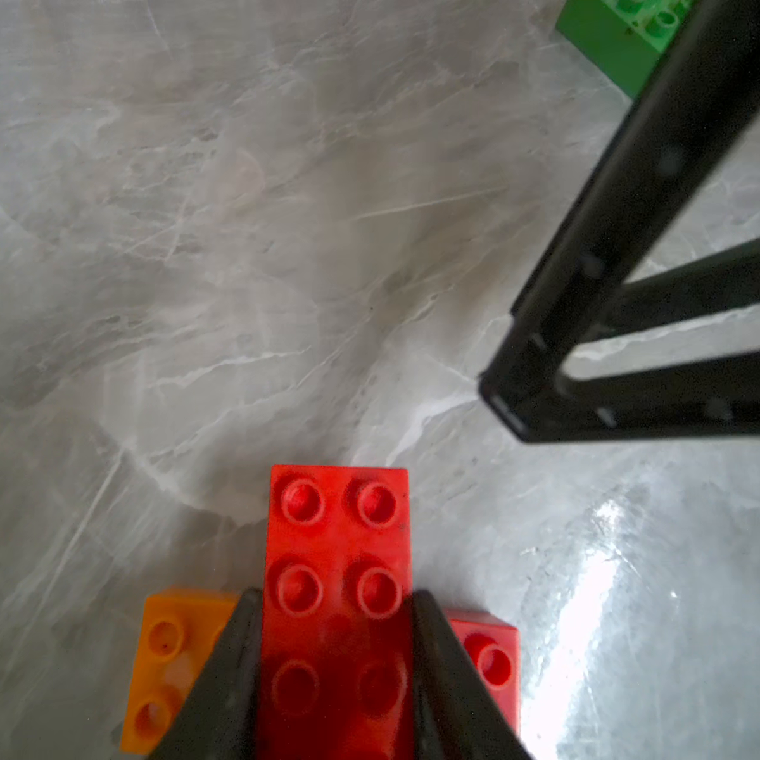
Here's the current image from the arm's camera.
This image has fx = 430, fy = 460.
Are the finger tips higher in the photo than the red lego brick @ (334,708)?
yes
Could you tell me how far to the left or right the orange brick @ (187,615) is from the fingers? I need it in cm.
left: 3.8 centimeters
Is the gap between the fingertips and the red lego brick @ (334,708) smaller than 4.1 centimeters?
yes
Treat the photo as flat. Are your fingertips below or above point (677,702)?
above
